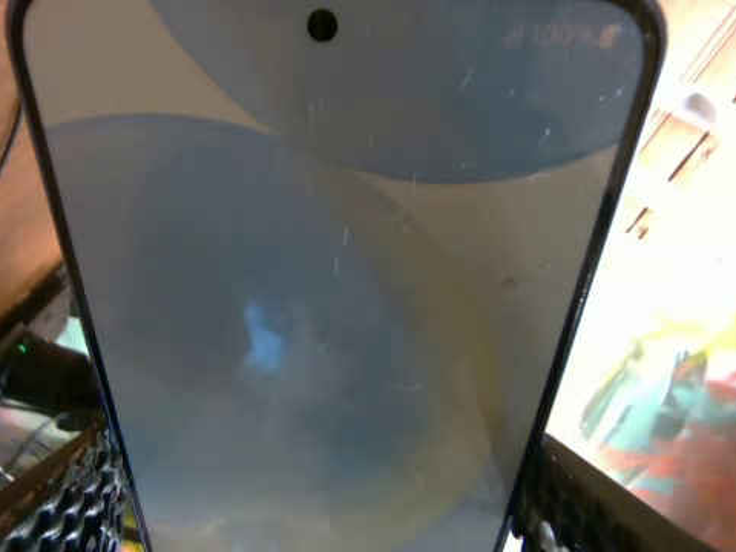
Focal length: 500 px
I'd like to know which is nearer the camera: the screen at pixel 330,307 or the spot at pixel 2,465.
A) the screen at pixel 330,307 B) the spot at pixel 2,465
A
Depth to the spot at pixel 177,483, please.
A) 0.027 m B) 0.048 m C) 0.015 m D) 0.087 m
D
The spot at pixel 170,89 vs the spot at pixel 273,404: is the first one farther from the camera?
A) No B) Yes
A
How far is the spot at pixel 264,218 from where the picture was taken?
A) 0.066 m B) 0.040 m
A
Would you say the spot at pixel 440,410 sits under 0.048 m away from the camera?
A) No B) Yes
A
Please report the distance between the lens and the spot at pixel 250,336.
A) 0.046 m B) 0.073 m C) 0.190 m D) 0.118 m
B
The spot at pixel 2,465 and the screen at pixel 330,307: distance?
A) 0.527 m B) 0.257 m
A
